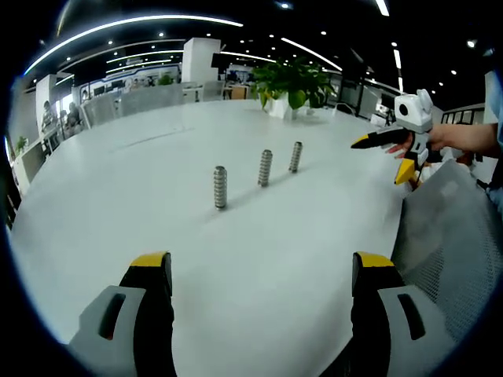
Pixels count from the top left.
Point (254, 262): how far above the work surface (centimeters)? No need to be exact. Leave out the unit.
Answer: 0
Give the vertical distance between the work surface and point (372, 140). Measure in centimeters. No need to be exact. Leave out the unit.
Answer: 9
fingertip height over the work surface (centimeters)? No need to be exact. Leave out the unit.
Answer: 4
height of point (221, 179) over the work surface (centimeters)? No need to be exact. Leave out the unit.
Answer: 5
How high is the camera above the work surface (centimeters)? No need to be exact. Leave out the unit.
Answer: 15
